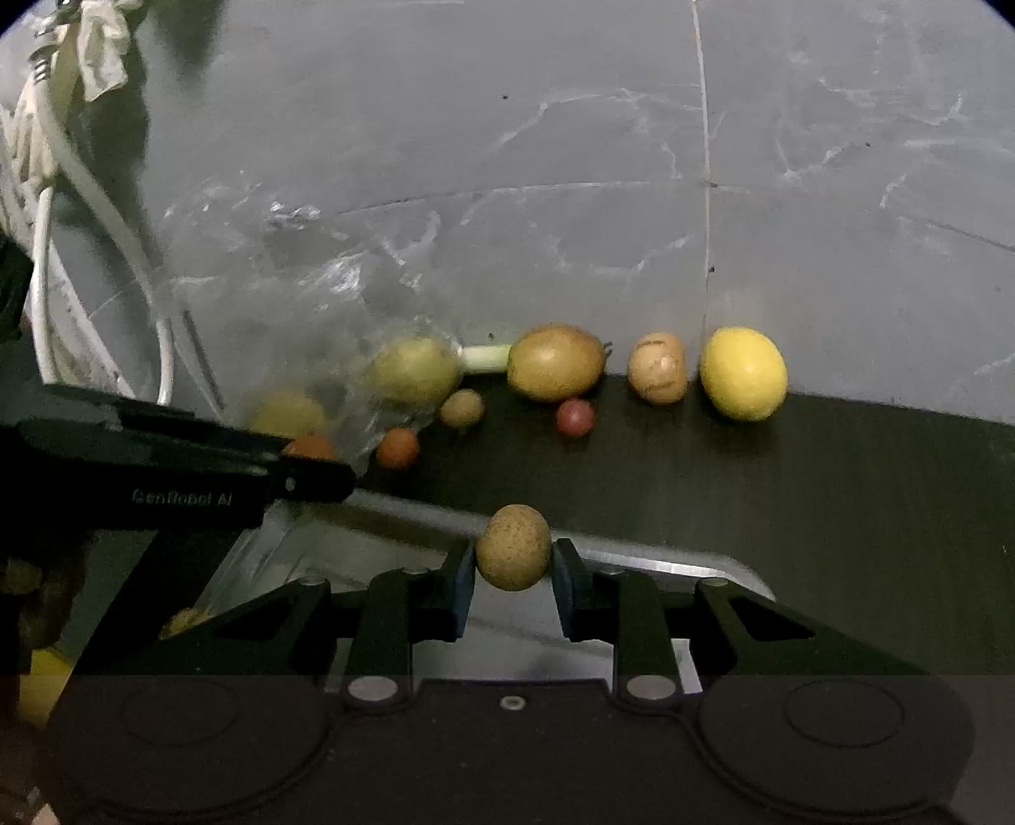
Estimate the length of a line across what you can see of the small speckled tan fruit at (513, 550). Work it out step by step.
True size: about 2.7 cm
Opposite edges: (493, 585), (537, 512)
Apparent size = sqrt((537 - 493)^2 + (585 - 512)^2) = 85 px
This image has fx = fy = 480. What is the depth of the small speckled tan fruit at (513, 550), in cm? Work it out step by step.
Distance = focal length * true size / apparent size = 480 * 2.7 / 85 = 15.2 cm
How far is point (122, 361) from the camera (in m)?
0.438
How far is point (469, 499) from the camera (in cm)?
28.4
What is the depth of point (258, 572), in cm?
25.9
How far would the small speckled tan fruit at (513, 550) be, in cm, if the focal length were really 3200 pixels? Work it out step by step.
Distance = focal length * true size / apparent size = 3200 * 2.7 / 85 = 101.6 cm
